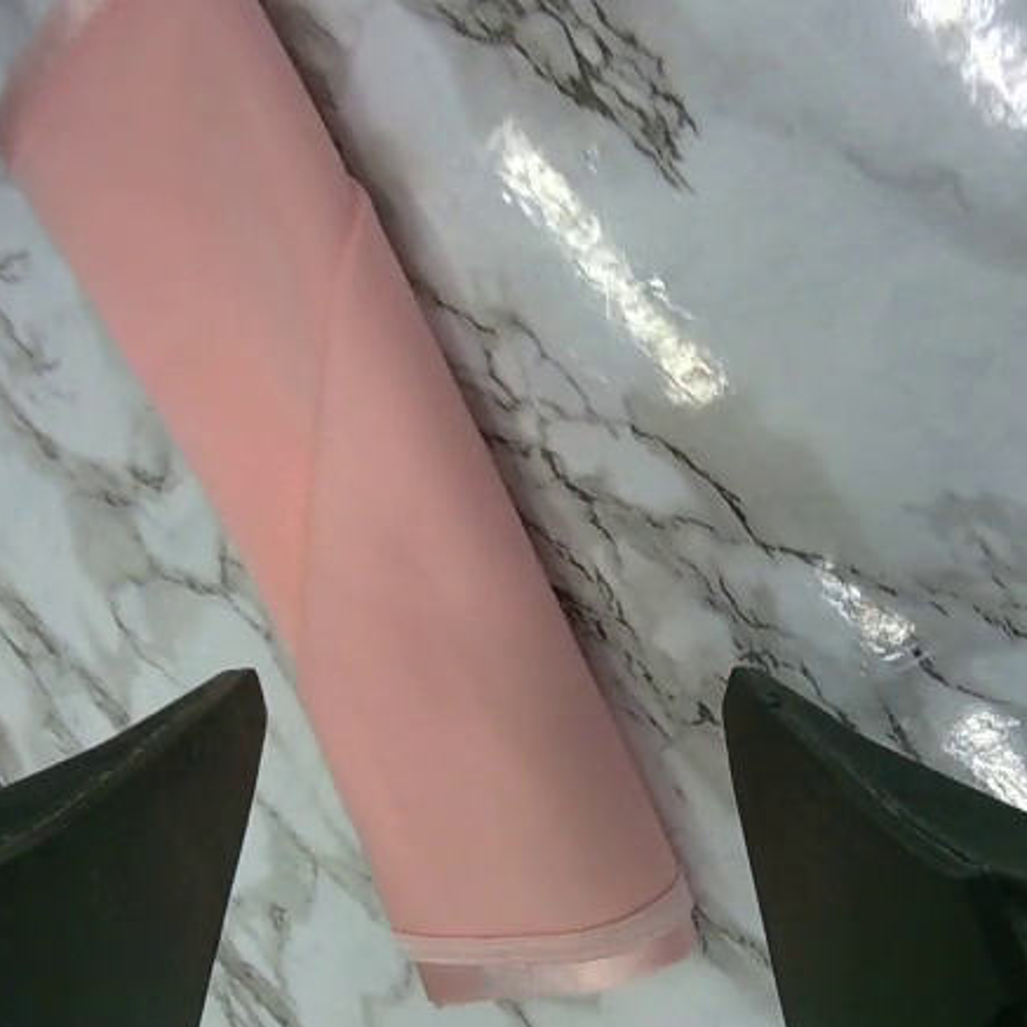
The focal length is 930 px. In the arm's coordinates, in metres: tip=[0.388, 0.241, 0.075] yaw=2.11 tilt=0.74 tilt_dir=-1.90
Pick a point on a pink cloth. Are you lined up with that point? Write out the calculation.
Pink cloth: at (158, 130)
Where the gripper would land if lowered straight down: (639, 583)
Offset right in the image ≈ -0.103 m
Offset up in the image ≈ 0.094 m
Image right, in the arm's axes = (cos(yaw), sin(yaw)) = (cos(2.11), sin(2.11)) = (-0.513, 0.858)
Image up, in the arm's axes = (-sin(yaw), cos(yaw)) = (-0.858, -0.513)
Move = offset right × image right + offset up × image up = -0.103 × (-0.513, 0.858) + 0.094 × (-0.858, -0.513) = (-0.028, -0.137) m
Target = tip + move = (0.388, 0.241) + (-0.028, -0.137) = (0.360, 0.104) m
Distance to move = √((-0.028)² + (-0.137)²) = 0.140 m
Lined up (within 0.02 m)? 0.140 ≥ 0.02, so no
